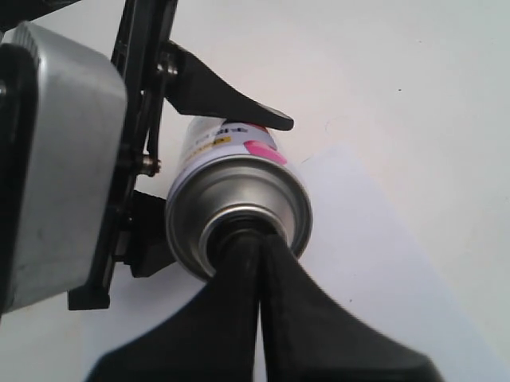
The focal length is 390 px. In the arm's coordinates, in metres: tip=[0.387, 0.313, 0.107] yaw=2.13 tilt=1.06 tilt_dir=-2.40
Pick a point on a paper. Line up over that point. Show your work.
Paper: pixel (358, 239)
Spot straight below the gripper: (323, 377)
Offset right in the image: about 0.032 m
Offset up in the image: about 0.080 m
Image right, in the arm's axes = (cos(yaw), sin(yaw)) = (cos(2.13), sin(2.13)) = (-0.531, 0.848)
Image up, in the arm's axes = (-sin(yaw), cos(yaw)) = (-0.848, -0.531)
Move = offset right * image right + offset up * image up = 0.032 * (-0.531, 0.848) + 0.080 * (-0.848, -0.531) = (-0.085, -0.015) m
New position = tip + move = (0.387, 0.313) + (-0.085, -0.015) = (0.302, 0.298) m
Distance to move = sqrt((-0.085)^2 + (-0.015)^2) = 0.086 m
Lined up before the move (within 0.02 m)? 0.086 >= 0.02, so no
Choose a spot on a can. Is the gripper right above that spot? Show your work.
Can: pixel (216, 200)
Spot straight below the gripper: (323, 377)
Offset right in the image: about -0.016 m
Offset up in the image: about 0.033 m
Image right, in the arm's axes = (cos(yaw), sin(yaw)) = (cos(2.13), sin(2.13)) = (-0.531, 0.848)
Image up, in the arm's axes = (-sin(yaw), cos(yaw)) = (-0.848, -0.531)
Move = offset right * image right + offset up * image up = -0.016 * (-0.531, 0.848) + 0.033 * (-0.848, -0.531) = (-0.019, -0.031) m
New position = tip + move = (0.387, 0.313) + (-0.019, -0.031) = (0.368, 0.282) m
Distance to move = sqrt((-0.019)^2 + (-0.031)^2) = 0.036 m
Lined up (within 0.02 m)? 0.036 >= 0.02, so no
